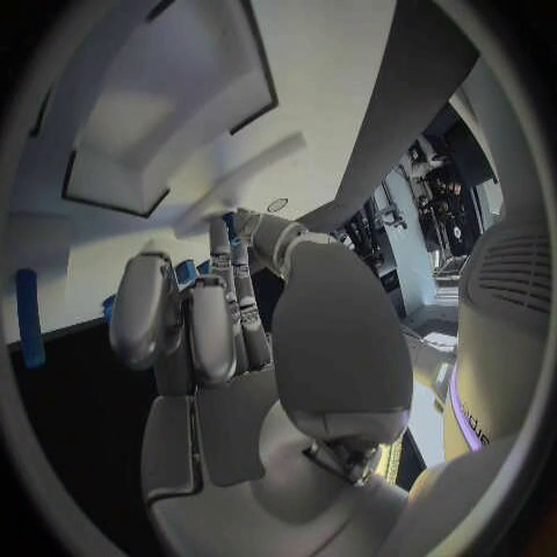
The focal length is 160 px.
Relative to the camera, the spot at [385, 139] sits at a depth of 11.1 cm.
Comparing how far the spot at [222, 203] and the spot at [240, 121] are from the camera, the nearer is the spot at [240, 121].
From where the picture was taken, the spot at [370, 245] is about 53.4 cm away.
